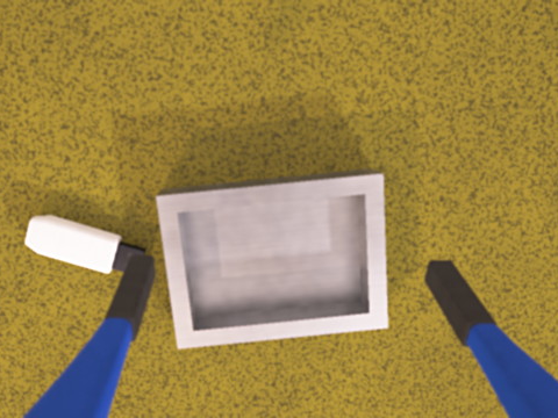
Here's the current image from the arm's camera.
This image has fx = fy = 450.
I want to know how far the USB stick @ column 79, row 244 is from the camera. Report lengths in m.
About 0.187 meters.

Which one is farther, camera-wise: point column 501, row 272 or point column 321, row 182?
Point column 501, row 272.

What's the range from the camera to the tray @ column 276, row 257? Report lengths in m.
About 0.203 meters.

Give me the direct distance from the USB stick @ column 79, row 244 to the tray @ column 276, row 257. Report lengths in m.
About 0.085 meters.

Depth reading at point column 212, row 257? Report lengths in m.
About 0.200 meters.

